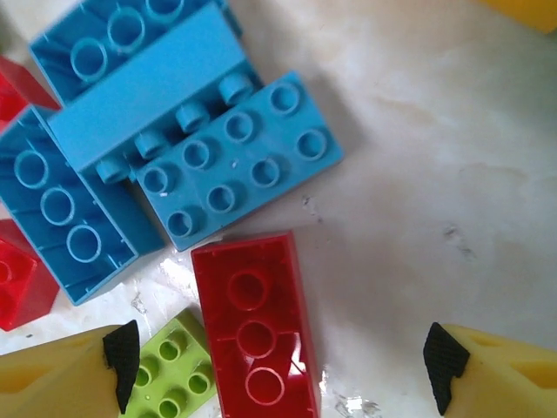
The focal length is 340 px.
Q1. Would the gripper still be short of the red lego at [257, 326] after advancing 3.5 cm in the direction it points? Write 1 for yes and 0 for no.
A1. 0

